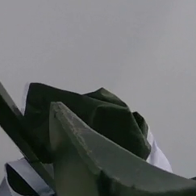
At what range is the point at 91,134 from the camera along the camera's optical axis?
0.106 metres

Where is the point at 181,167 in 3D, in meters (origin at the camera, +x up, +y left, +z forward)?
(-0.155, -0.181, 0.880)

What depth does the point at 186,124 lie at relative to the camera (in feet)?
2.794

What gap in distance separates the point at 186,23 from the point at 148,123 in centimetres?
23.1

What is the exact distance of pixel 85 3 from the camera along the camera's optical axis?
30.31 inches

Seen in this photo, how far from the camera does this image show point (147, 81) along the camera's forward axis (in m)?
0.822

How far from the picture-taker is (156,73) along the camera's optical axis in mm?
818

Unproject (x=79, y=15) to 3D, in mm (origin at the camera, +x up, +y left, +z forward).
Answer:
(184, 41, 776)

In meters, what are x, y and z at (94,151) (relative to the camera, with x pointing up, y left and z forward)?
(-0.013, 0.001, 0.093)

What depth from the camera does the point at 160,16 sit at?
783 millimetres

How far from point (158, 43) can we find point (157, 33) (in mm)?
23

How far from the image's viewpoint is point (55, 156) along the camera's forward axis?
0.400 feet

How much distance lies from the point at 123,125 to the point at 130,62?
607 millimetres

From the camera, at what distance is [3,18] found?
30.43 inches

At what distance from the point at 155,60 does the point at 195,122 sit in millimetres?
165

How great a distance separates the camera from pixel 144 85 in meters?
0.824
